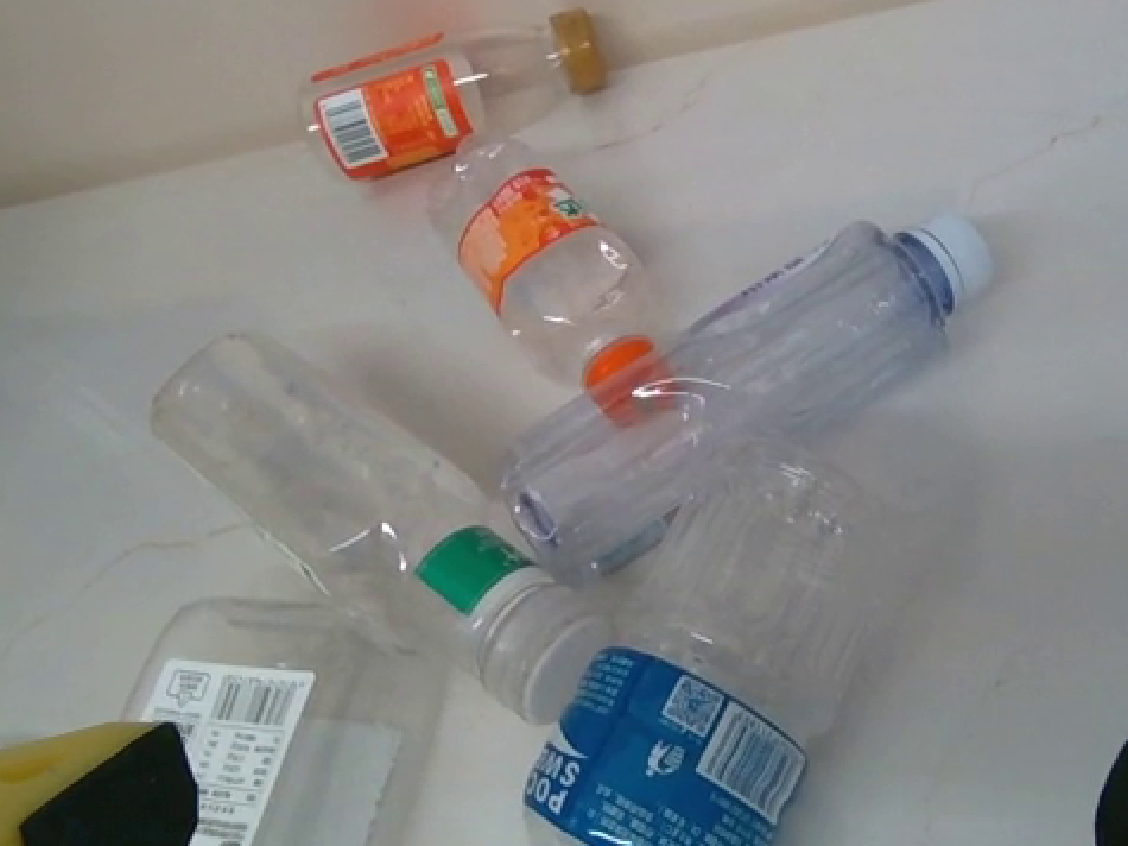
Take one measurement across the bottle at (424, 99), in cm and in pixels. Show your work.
Physical span ~ 15.8 cm
Endpoints: (309, 137), (598, 43)
Span in the image = sqrt((598 - 309)**2 + (137 - 43)**2) = 304 px
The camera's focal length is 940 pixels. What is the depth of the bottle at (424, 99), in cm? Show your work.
Distance from the camera = focal length * physical span / span in the image = 940 * 15.8 / 304 = 48.9 cm
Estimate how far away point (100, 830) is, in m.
0.080
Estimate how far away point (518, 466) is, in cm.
30.7
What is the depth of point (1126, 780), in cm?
9.0
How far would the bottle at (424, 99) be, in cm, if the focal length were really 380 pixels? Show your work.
Distance from the camera = focal length * physical span / span in the image = 380 * 15.8 / 304 = 19.8 cm
